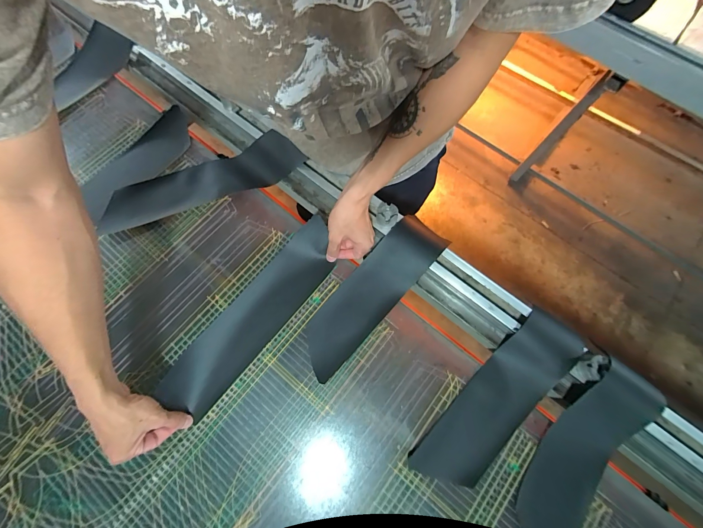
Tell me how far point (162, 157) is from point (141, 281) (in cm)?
25.6

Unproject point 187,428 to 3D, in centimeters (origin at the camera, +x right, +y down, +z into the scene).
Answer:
(-25.2, 25.3, 45.3)

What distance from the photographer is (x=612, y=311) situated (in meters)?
1.22

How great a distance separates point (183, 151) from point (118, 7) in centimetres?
45.0

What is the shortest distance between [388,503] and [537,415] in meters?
0.26

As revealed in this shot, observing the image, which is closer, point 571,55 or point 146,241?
point 146,241

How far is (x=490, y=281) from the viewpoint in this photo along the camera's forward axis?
48.8 centimetres

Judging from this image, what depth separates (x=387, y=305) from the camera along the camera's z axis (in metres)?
0.51

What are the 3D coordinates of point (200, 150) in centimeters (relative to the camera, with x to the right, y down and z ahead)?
(-31.2, -23.3, 60.7)

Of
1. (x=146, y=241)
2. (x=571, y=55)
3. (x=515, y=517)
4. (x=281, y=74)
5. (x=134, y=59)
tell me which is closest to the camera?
(x=281, y=74)

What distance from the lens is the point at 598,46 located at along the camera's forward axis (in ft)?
2.59

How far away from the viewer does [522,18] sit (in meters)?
0.28

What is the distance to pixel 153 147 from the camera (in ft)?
1.98

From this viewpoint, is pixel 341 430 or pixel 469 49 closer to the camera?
pixel 469 49

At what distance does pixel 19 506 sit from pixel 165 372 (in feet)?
0.83

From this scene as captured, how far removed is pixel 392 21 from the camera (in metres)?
0.24

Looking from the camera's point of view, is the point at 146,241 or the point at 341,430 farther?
the point at 146,241

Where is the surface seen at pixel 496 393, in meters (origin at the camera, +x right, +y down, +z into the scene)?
(0.227, 0.202, 0.461)

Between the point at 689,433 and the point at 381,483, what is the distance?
0.43m

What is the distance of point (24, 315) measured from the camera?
28.6 cm

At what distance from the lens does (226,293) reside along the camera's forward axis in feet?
1.69

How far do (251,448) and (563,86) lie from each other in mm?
2395

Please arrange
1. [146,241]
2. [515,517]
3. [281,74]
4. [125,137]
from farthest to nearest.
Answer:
[125,137]
[146,241]
[515,517]
[281,74]
